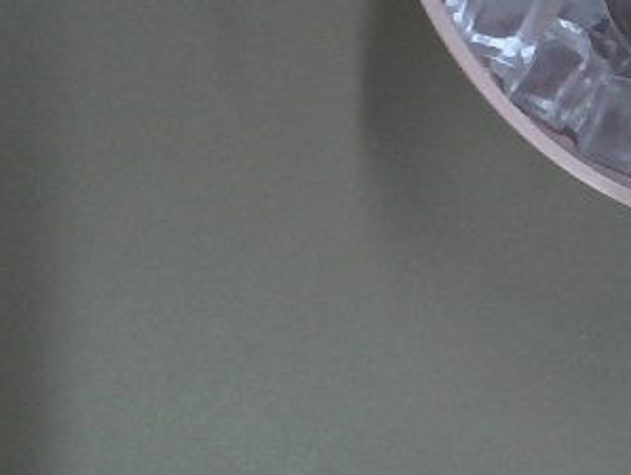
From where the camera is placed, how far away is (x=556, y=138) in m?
0.238

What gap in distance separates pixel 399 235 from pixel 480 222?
2.7cm

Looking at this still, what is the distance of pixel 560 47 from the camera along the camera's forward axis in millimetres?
244

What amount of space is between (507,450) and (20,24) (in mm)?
207

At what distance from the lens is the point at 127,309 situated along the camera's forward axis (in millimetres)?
314

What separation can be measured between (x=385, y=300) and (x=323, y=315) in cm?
2.0

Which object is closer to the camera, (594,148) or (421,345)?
(594,148)

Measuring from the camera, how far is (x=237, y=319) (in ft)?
1.039

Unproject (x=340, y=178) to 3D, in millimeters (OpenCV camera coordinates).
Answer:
(8, -19, 312)

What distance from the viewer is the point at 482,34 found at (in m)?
0.240

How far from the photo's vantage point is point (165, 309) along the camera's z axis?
315mm

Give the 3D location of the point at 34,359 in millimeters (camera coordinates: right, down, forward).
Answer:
(-87, 38, 315)

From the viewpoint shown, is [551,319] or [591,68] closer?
[591,68]

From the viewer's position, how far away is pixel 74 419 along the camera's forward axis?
319mm

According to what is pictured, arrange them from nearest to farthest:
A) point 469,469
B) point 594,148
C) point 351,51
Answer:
point 594,148
point 351,51
point 469,469

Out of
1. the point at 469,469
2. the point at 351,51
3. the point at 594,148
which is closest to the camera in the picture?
the point at 594,148

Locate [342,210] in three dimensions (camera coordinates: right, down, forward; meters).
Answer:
(0.009, -0.009, 0.314)

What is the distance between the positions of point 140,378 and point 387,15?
0.457 ft

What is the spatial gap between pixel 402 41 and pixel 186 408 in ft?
0.445

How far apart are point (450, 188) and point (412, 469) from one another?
9.3 centimetres

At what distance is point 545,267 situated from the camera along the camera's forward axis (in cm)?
32.0

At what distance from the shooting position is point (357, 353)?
12.62 inches
